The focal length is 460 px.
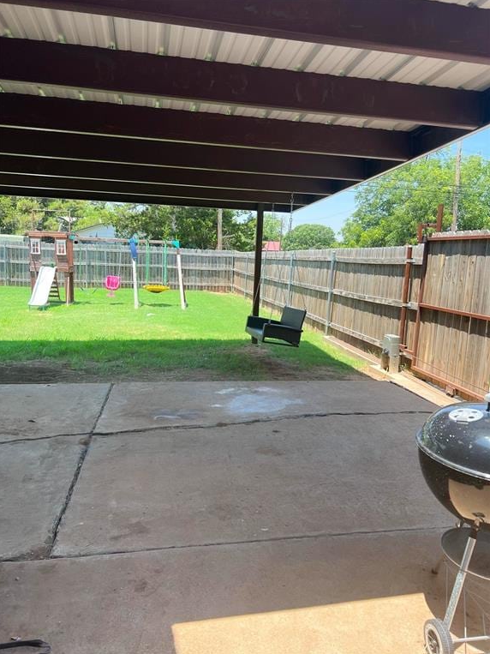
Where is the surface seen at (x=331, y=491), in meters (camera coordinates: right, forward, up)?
(0.57, 3.04, -1.10)

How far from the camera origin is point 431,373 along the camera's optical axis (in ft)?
20.0

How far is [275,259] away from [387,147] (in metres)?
8.58

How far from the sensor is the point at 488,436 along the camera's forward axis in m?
1.68

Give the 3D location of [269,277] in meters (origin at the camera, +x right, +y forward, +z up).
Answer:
(0.75, 13.99, 1.52)

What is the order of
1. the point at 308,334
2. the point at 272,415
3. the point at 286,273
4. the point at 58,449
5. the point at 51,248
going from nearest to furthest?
the point at 58,449 → the point at 272,415 → the point at 308,334 → the point at 286,273 → the point at 51,248

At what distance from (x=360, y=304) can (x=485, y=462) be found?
703 cm

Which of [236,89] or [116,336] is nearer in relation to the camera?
[236,89]

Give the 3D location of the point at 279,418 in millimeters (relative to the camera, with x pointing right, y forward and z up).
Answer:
(337, 4427, -890)

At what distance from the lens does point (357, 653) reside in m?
1.76

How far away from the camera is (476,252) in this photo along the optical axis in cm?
522

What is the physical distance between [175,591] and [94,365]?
196 inches

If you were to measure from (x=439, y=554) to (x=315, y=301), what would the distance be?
8.50 metres

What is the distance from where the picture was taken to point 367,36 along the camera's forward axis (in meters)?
2.36

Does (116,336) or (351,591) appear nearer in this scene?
(351,591)

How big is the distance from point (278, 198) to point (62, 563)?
677 centimetres

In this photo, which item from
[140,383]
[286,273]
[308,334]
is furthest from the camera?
[286,273]

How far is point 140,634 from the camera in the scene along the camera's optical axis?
5.92 feet

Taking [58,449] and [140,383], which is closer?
[58,449]

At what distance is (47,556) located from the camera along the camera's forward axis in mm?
2269

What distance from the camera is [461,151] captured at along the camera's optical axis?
25201 millimetres

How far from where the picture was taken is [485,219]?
1113 inches

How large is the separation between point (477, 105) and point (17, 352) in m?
6.87
